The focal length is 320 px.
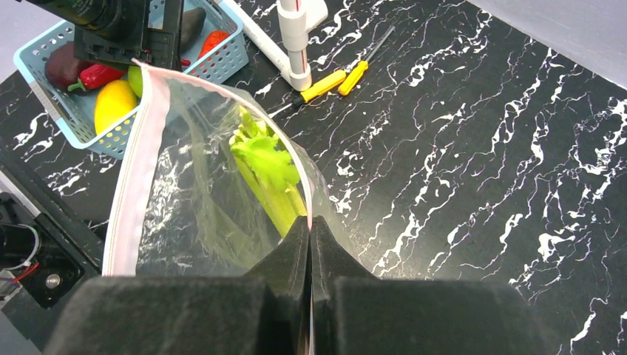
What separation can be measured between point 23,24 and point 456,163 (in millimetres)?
785

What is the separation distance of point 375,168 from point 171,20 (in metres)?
0.34

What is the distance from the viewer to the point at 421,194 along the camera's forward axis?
0.47m

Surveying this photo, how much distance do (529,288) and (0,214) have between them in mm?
771

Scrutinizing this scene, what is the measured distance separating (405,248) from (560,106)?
13.31 inches

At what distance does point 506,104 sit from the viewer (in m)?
0.50

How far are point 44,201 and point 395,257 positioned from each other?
1.805 feet

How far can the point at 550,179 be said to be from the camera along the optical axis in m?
0.47

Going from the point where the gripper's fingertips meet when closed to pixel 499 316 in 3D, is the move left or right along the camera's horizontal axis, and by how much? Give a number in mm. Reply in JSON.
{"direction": "right", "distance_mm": 20}

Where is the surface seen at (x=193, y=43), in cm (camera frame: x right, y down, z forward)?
(-20.8, -23.7, 54.8)

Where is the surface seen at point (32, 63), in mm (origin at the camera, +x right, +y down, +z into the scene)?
(-431, -180, 487)

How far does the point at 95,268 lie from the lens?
0.47 m

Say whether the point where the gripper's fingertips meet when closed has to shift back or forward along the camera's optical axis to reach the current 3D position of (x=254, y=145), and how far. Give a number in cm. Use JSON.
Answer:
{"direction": "forward", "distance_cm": 2.8}

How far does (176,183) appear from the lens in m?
0.18

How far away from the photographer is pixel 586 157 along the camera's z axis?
1.560 ft

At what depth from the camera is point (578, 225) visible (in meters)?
0.45

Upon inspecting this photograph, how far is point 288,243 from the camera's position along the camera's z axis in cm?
10.6

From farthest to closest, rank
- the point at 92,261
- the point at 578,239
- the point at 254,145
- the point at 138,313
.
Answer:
the point at 92,261
the point at 578,239
the point at 254,145
the point at 138,313

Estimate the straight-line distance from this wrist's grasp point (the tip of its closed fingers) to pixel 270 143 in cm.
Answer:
5.6

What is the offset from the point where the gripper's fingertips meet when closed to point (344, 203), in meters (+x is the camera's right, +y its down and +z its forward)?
(0.047, 0.014, 0.326)

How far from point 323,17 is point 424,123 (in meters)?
0.23

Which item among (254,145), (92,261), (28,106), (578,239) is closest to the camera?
(254,145)

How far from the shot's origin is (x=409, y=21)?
1.821ft

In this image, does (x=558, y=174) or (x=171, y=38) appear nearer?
(x=171, y=38)

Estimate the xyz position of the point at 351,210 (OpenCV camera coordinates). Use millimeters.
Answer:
(55, 43, 472)

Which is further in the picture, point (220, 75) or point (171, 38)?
point (220, 75)
